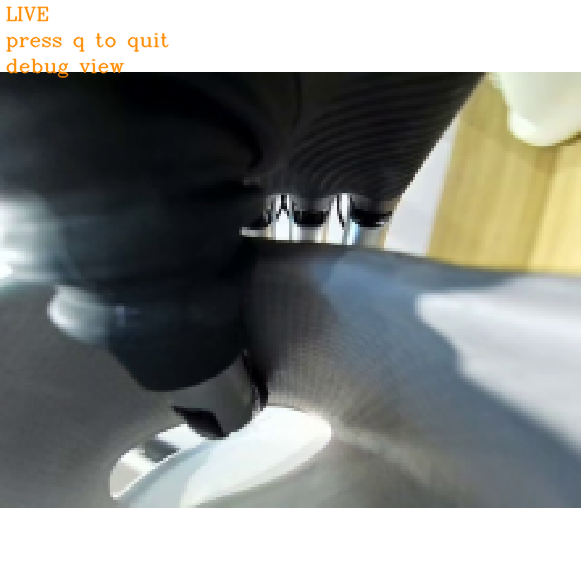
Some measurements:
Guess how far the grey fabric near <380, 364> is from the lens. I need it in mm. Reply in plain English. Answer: It's 63 millimeters away.
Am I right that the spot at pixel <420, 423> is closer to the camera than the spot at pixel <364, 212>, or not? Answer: yes
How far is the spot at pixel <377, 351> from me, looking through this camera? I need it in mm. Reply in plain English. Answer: It's about 63 millimeters away.
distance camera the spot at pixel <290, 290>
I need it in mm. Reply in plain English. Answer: 64 millimeters or so.
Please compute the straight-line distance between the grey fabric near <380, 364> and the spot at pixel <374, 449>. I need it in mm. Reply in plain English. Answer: The distance is about 29 millimeters.
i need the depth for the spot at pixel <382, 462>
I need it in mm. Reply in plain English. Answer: Maybe 73 millimeters.
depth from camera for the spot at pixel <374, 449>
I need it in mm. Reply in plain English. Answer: Somewhere near 75 millimeters.
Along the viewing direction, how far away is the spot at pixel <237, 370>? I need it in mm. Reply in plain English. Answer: Maybe 68 millimeters.
